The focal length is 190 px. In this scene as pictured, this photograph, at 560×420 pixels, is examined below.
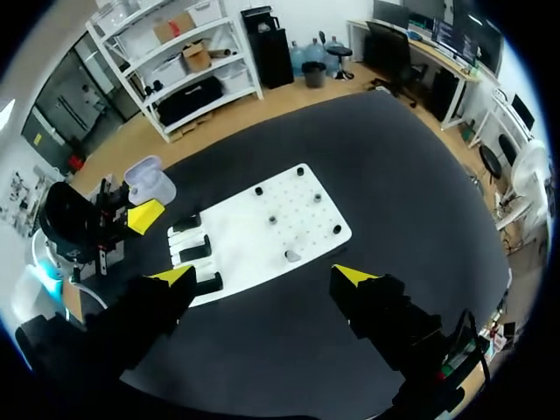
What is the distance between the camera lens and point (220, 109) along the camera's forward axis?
183.8cm

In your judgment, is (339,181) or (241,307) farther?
(339,181)

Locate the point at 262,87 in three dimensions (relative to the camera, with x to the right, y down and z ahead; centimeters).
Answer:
(-7.7, -137.9, 189.6)

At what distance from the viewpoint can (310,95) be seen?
1.655 m

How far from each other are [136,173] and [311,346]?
31.0cm

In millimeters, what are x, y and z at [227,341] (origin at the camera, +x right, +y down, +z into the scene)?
(-65, 213, 222)

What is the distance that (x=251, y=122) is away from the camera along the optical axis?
1609mm

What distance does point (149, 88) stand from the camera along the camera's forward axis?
129.0cm

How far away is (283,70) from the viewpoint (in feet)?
5.495

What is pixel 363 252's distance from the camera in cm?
24.7

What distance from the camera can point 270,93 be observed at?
1.804 metres

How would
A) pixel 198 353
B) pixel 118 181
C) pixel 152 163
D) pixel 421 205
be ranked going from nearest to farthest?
pixel 152 163, pixel 198 353, pixel 421 205, pixel 118 181

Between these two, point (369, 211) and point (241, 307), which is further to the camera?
point (369, 211)

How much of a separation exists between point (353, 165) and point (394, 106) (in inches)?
11.21

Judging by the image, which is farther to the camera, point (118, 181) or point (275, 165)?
point (118, 181)

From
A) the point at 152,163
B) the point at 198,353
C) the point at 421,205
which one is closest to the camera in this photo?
the point at 152,163

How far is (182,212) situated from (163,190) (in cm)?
20.0

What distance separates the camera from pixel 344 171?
31.6cm

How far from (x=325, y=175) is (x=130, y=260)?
0.457m

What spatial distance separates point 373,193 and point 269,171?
196mm

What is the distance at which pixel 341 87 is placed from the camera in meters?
1.654

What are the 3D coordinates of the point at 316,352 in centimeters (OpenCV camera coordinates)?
(6.6, 21.1, 19.4)

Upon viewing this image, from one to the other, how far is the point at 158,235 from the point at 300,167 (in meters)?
0.316
